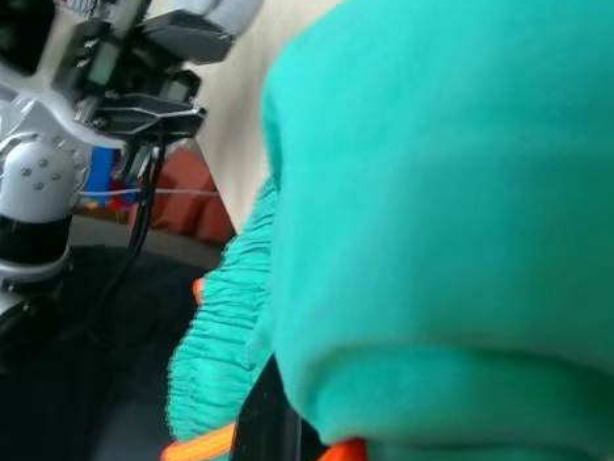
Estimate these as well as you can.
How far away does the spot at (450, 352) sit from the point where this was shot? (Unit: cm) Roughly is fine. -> 6 centimetres
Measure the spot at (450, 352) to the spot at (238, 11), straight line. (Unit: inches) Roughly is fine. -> 16 inches
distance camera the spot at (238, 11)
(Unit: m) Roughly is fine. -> 0.41 metres
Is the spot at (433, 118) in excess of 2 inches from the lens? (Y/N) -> Y
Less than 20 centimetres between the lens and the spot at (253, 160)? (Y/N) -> N
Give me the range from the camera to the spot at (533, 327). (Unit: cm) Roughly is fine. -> 6 centimetres
